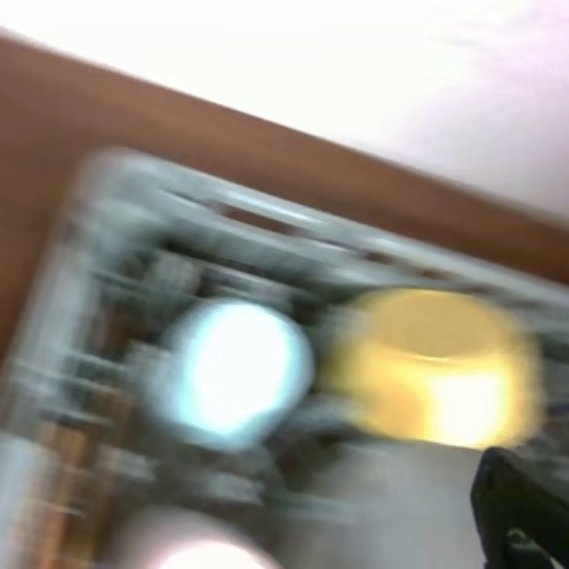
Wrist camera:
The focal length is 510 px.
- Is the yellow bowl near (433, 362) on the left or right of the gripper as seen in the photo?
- right
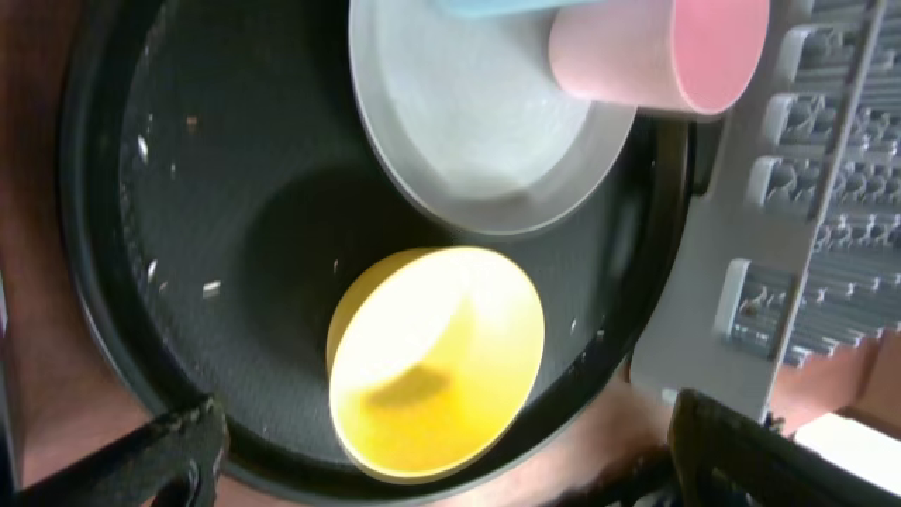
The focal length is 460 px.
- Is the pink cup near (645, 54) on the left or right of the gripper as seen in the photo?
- right
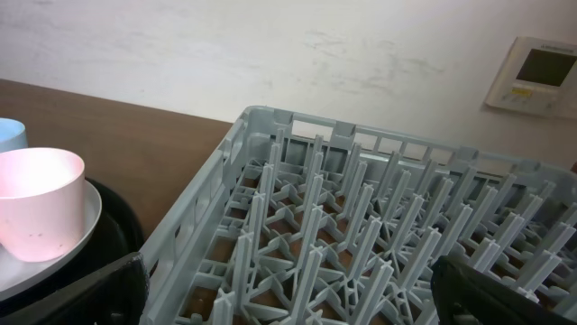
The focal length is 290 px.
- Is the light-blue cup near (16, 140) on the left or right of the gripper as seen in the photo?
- left
